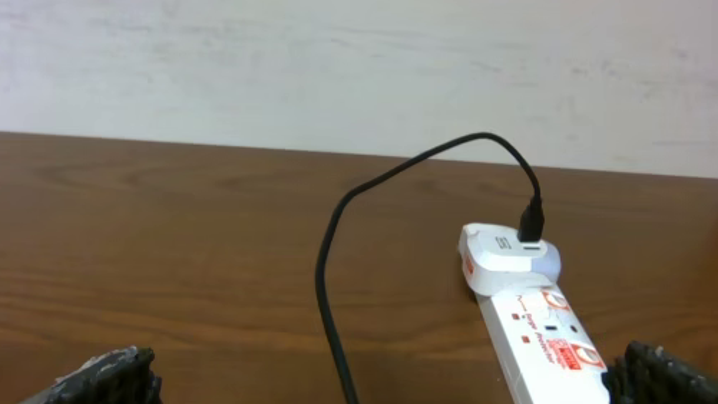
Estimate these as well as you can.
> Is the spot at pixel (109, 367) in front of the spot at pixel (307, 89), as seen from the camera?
Yes.
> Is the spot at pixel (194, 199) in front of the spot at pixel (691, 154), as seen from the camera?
Yes.
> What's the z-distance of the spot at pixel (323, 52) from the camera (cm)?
About 56.7cm.
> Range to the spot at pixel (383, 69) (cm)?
About 57.7cm from the camera.
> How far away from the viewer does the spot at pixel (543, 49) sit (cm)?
Approximately 56.8cm.
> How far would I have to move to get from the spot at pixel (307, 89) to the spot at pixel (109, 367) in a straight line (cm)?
The distance is about 53.1cm.
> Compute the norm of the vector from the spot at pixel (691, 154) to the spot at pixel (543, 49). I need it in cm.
Approximately 27.4cm.
